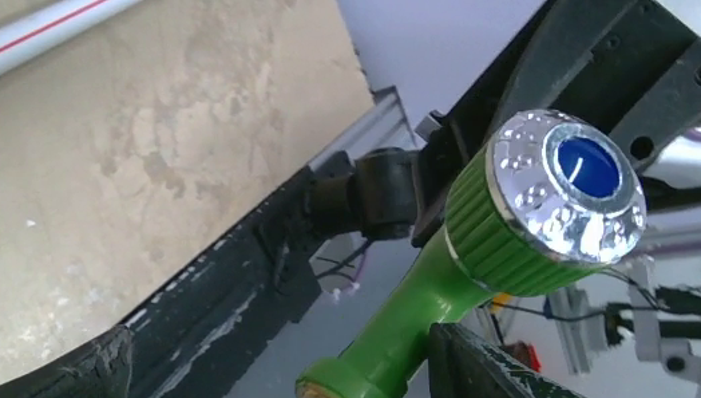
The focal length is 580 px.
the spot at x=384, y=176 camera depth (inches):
21.9
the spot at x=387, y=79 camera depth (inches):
33.9
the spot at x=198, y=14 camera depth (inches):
22.0
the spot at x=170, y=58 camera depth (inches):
20.3
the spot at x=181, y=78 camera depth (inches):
20.6
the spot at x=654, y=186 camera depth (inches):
19.8
